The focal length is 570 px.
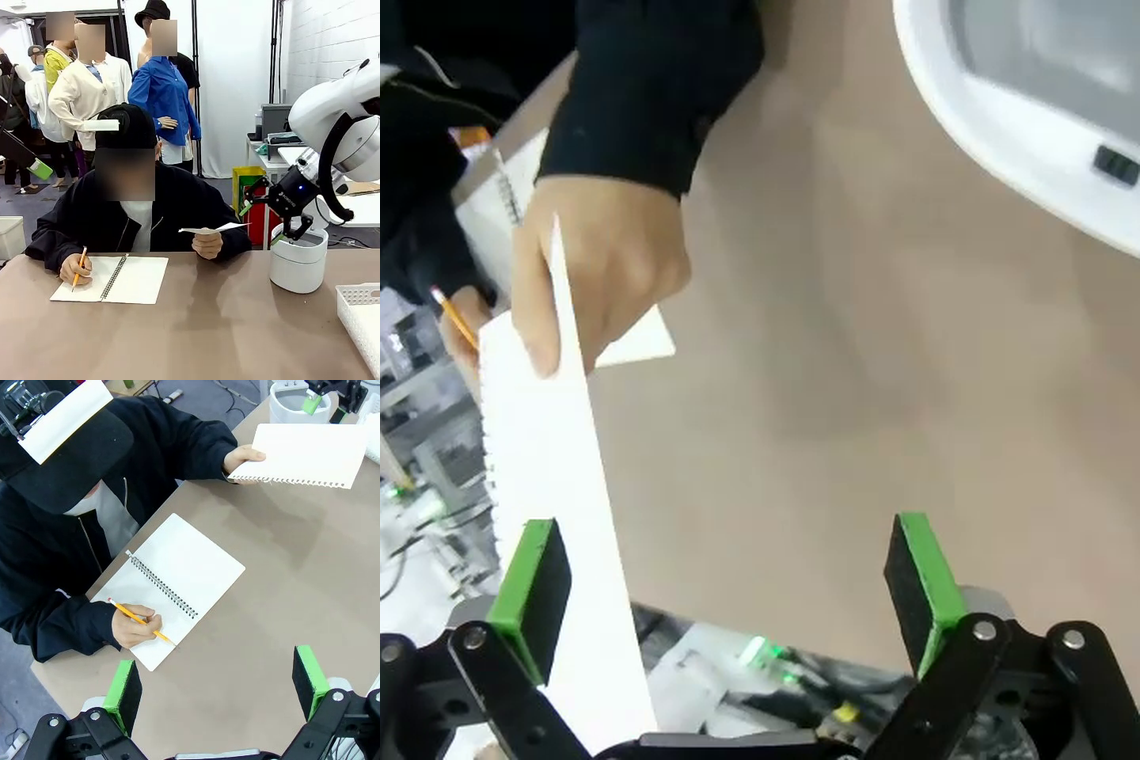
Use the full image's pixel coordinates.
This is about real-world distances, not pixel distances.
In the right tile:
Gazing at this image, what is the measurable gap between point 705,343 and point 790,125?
0.178 metres

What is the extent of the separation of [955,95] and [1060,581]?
327 mm

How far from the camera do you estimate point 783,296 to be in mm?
355

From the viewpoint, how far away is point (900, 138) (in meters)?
0.262

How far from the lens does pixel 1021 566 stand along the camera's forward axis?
1.125 ft

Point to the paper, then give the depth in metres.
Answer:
[568,459], 0.212 metres

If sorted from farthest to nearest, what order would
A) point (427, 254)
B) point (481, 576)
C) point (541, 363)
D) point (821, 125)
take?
point (481, 576)
point (427, 254)
point (821, 125)
point (541, 363)

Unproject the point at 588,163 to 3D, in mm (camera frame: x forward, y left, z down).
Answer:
(232, 75, -94)

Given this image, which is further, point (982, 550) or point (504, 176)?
point (504, 176)

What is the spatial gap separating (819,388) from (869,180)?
143 millimetres

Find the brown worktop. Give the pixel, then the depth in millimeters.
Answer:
[902,364], 326 millimeters

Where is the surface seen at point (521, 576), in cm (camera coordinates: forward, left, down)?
(10.8, 5.0, 4.1)

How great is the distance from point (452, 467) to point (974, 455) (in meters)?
2.333

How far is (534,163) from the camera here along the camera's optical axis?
1.443 feet

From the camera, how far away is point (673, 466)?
1.735 ft

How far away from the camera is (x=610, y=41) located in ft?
0.768

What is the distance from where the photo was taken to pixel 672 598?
2.293 feet

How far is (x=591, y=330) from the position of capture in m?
0.232

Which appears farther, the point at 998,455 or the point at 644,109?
the point at 998,455
